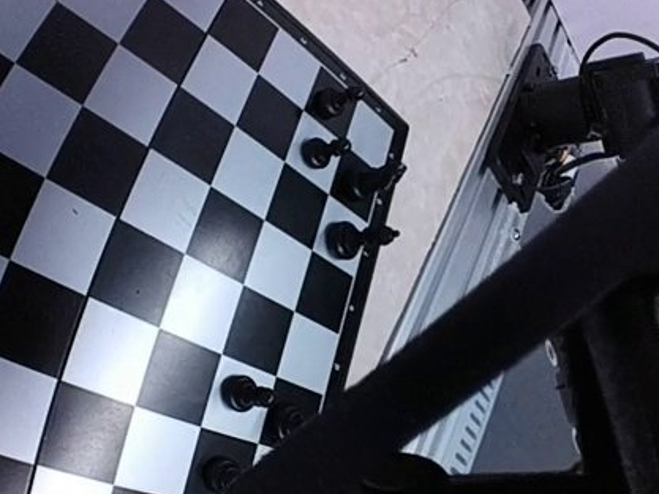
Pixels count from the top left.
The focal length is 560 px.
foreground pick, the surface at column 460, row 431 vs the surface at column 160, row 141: surface at column 160, row 141
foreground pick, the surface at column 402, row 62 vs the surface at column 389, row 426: surface at column 389, row 426
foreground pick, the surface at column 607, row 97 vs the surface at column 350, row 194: surface at column 350, row 194
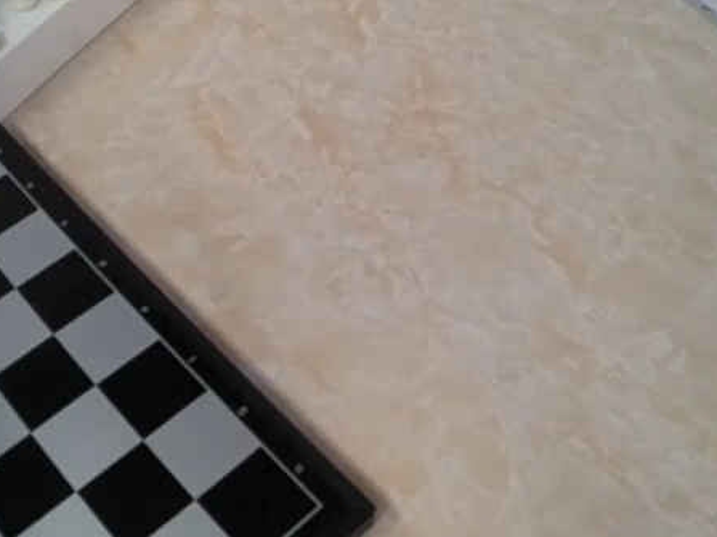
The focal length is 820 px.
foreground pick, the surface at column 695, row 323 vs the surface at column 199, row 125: surface at column 695, row 323
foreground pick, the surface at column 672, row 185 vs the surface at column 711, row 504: surface at column 711, row 504
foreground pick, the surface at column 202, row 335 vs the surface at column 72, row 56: surface at column 202, row 335
